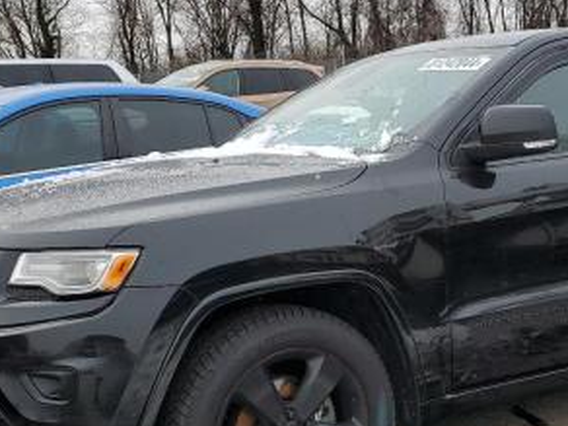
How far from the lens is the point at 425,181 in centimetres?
335

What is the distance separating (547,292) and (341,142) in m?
1.00

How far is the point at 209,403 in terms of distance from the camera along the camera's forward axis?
2.91 meters

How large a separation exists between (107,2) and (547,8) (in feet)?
63.6

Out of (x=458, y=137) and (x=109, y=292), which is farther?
(x=458, y=137)

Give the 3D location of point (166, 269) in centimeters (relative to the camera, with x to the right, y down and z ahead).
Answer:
(-35, 17, 291)

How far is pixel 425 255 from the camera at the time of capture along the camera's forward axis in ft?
10.8

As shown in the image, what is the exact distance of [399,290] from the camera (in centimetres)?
324

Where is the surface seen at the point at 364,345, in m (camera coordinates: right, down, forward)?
(0.27, 0.45, 3.18)

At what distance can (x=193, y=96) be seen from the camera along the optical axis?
660cm

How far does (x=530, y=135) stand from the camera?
332 centimetres

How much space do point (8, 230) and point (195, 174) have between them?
0.70m

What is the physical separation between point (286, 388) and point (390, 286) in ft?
1.62

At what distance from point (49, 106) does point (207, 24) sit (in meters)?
35.4

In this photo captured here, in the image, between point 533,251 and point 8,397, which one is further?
point 533,251

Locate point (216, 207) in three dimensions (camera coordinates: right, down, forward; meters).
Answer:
(-0.21, -0.02, 3.06)

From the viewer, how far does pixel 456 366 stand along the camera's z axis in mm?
3348

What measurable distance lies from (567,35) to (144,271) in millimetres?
2104

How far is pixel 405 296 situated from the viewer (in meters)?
3.26

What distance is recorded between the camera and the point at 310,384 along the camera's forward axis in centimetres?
308
